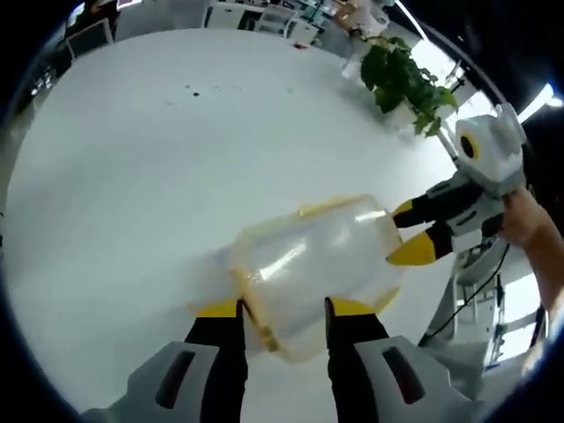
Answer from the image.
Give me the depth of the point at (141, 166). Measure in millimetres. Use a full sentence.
The point at (141, 166) appears at a camera distance of 170 millimetres.

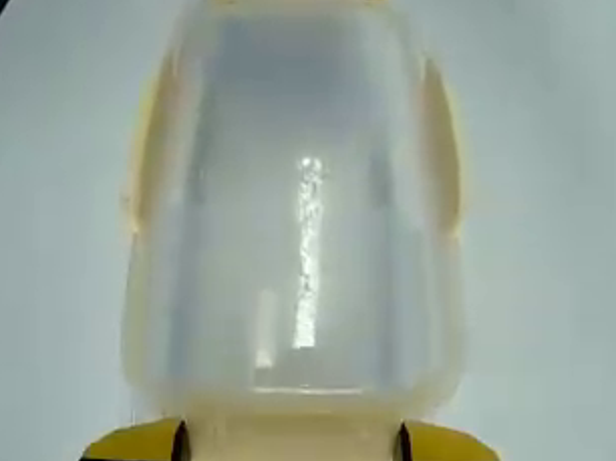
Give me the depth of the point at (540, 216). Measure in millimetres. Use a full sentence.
The point at (540, 216) appears at a camera distance of 246 millimetres.

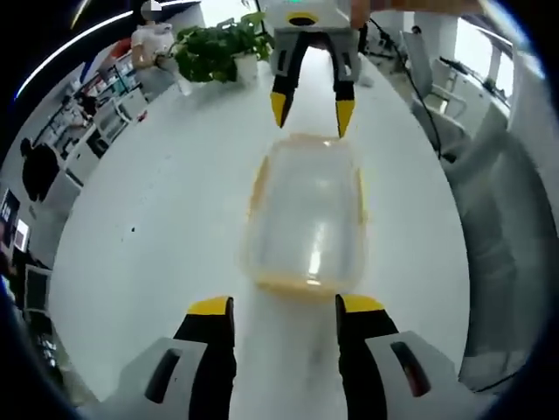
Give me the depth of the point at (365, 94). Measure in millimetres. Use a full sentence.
The point at (365, 94) appears at a camera distance of 425 millimetres.

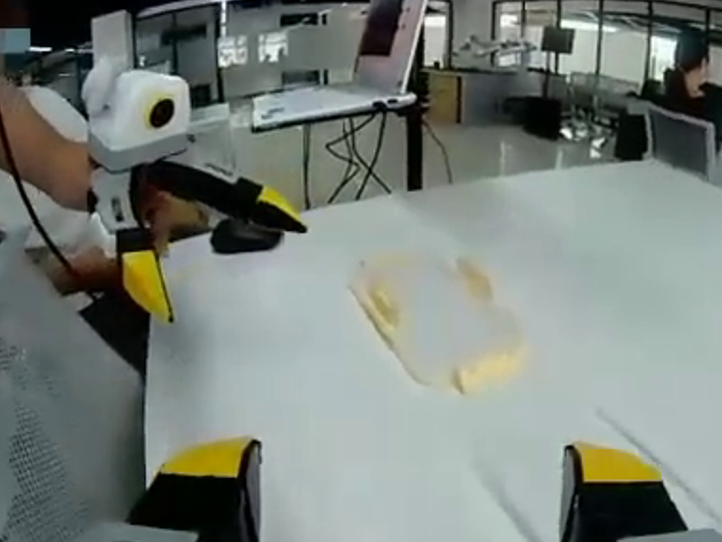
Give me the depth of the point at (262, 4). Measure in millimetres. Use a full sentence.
The point at (262, 4) appears at a camera distance of 4521 millimetres.

